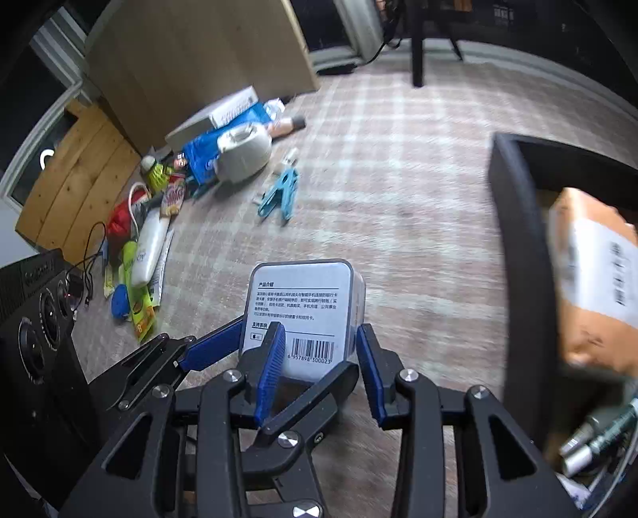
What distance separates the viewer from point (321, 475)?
11.7 centimetres

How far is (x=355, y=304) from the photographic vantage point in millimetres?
123

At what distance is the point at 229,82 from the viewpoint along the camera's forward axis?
1.005ft

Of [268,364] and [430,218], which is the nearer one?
[268,364]

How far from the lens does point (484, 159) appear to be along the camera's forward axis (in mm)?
164

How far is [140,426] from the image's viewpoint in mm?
50

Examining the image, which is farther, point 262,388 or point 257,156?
point 257,156

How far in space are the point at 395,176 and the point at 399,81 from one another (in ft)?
0.62

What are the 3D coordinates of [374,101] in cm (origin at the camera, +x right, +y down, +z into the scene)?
(6.6, -20.1, 24.4)

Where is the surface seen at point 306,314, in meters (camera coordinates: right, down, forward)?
(-0.007, 0.025, 0.125)

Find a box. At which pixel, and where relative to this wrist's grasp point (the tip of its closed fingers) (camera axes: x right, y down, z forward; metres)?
[303, 303], offset (-0.009, -0.017, -0.001)

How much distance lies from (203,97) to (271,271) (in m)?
0.42

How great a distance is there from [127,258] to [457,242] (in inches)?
14.54

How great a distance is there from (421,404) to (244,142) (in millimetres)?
246

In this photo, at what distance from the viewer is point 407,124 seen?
8.26 inches

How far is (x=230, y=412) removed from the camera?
6.6 cm

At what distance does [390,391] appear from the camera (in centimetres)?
7.5

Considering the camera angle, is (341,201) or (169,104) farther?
(169,104)
